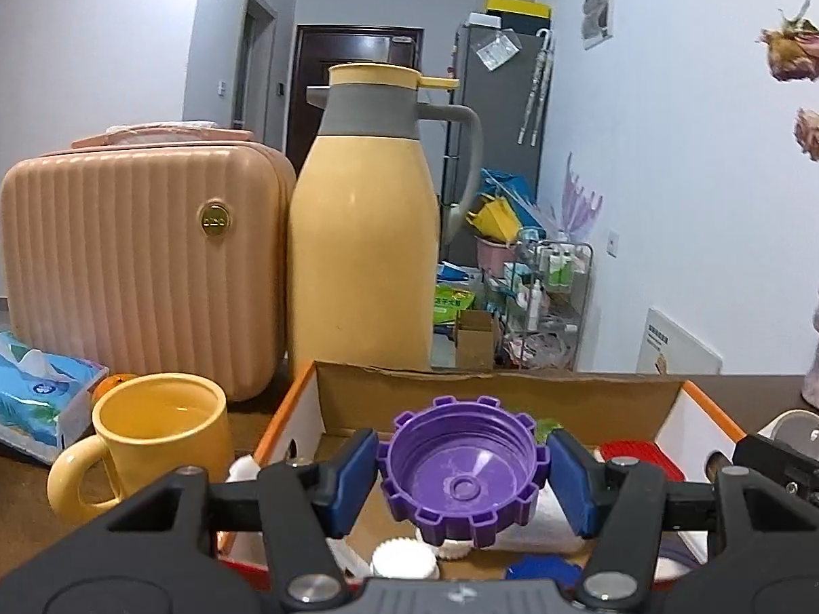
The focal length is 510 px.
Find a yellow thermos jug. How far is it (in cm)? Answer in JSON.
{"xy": [362, 210], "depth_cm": 39.3}
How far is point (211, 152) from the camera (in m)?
0.35
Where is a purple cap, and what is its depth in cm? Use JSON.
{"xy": [464, 471], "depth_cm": 15.1}
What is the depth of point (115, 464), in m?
0.24
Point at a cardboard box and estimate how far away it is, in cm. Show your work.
Pixel: (475, 330)
Edges: (455, 340), (498, 340)
Span in pixels = 498 - 455 = 43 px
Real span ≈ 18.1 cm
Distance = focal length × real span / span in pixels = 510 × 18.1 / 43 = 214.7 cm
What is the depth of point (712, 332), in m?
1.19
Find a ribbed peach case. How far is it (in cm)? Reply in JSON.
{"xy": [117, 277], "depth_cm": 36.5}
